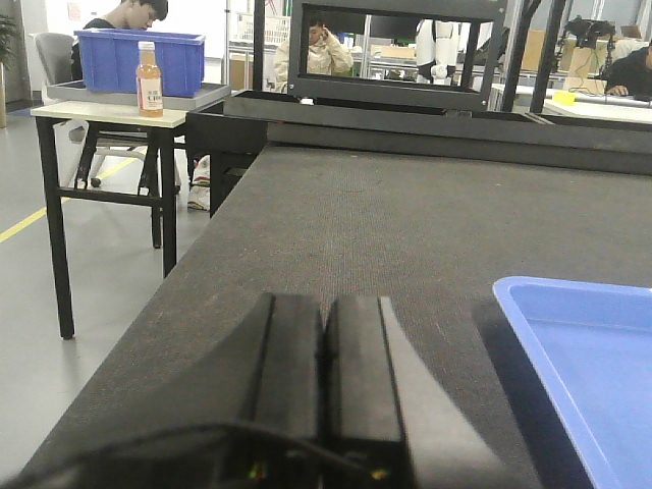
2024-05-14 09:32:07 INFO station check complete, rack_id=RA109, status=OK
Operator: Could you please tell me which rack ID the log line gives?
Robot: The rack ID in the log line is RA109.
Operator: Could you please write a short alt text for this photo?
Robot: A robot gripper reaches over a dark work surface in a busy indoor workspace, with people in the background.
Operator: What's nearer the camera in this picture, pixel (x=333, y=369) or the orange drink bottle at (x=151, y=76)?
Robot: pixel (x=333, y=369)
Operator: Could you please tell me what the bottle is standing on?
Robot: The bottle is standing on a small table with a pale top and dark legs.
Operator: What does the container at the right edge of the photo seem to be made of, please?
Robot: It seems to be made of plastic.
